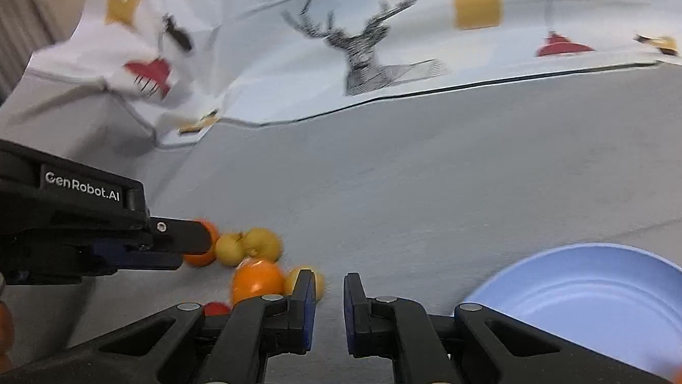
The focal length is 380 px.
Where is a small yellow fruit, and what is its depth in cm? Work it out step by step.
Position in the image: (260, 244)
Edge pixels: (242, 239), (282, 248)
Size in the image = sqrt((282 - 242)**2 + (248 - 239)**2) = 41 px
Physical size ~ 3.0 cm
Distance = focal length * physical size / size in the image = 380 * 3.0 / 41 = 27.8 cm
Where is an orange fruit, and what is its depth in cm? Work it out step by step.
Position in the image: (260, 276)
Edge pixels: (231, 284), (282, 273)
Size in the image = sqrt((282 - 231)**2 + (284 - 273)**2) = 52 px
Physical size ~ 3.6 cm
Distance = focal length * physical size / size in the image = 380 * 3.6 / 52 = 26.3 cm
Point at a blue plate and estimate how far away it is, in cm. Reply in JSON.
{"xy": [621, 301], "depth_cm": 17.4}
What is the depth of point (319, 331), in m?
0.237
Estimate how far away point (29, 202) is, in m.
0.107
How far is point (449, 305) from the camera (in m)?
0.225
